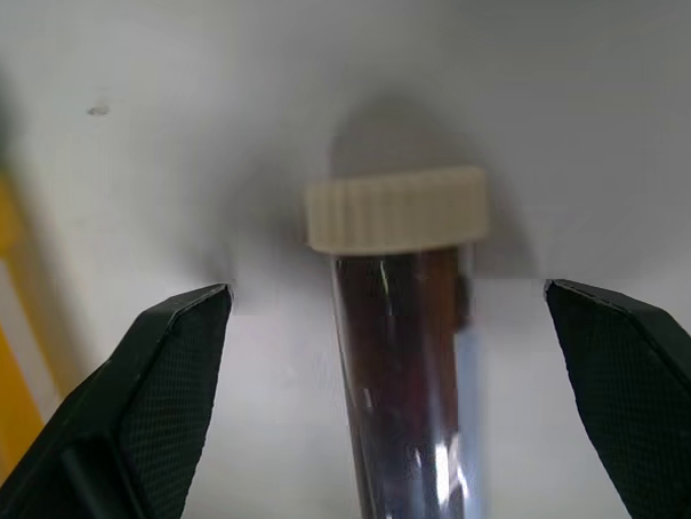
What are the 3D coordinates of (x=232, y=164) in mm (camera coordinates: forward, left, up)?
(104, 26, 22)

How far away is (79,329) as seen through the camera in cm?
11.7

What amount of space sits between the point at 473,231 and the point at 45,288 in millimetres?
105

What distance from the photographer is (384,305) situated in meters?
0.086

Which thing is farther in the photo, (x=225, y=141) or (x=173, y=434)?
(x=225, y=141)

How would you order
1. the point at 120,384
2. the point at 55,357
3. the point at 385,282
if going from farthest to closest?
the point at 55,357
the point at 385,282
the point at 120,384

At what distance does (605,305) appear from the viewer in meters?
0.078

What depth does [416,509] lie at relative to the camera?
0.095 meters

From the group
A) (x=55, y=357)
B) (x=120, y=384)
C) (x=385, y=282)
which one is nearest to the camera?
(x=120, y=384)

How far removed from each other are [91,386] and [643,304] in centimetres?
8.7

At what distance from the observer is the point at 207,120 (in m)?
0.102

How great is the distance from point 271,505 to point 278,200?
78mm

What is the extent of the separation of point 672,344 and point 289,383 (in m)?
0.078

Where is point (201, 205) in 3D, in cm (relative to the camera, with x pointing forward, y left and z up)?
(10.7, 3.4, 1.3)

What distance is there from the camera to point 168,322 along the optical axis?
7.1cm

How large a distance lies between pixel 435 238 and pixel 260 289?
46mm

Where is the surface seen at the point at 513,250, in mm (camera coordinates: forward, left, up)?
(102, -38, 2)

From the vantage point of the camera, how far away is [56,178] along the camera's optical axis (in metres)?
0.106

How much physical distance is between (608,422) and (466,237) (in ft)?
0.136

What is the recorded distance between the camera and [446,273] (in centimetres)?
8.8

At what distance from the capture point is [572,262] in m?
0.104

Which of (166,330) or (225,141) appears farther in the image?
(225,141)

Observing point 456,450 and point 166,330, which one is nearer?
point 166,330
